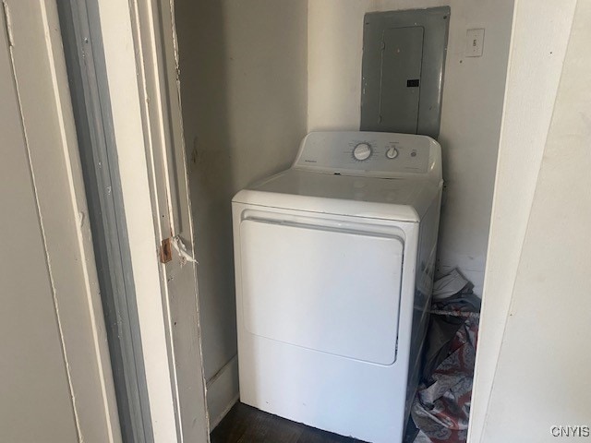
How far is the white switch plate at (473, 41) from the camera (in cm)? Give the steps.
Opposite edges: (475, 28), (473, 57)
Physical size ≈ 12.3 cm
Size in the image = sqrt((475 - 473)^2 + (57 - 28)^2) = 29 px
Focal length ≈ 440 px
Depth = focal length * physical size / size in the image = 440 * 12.3 / 29 = 186.6 cm
